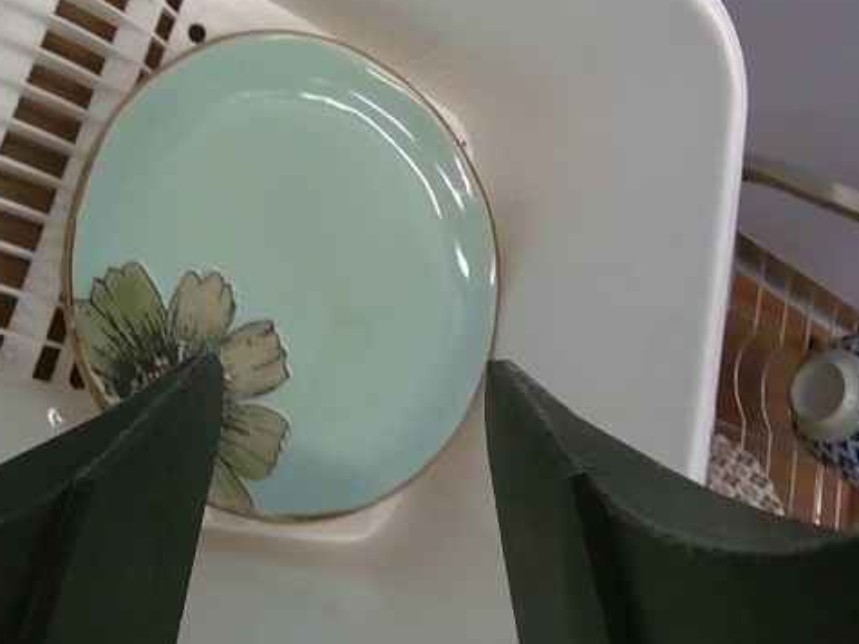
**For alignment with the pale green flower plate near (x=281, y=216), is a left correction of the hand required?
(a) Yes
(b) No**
a

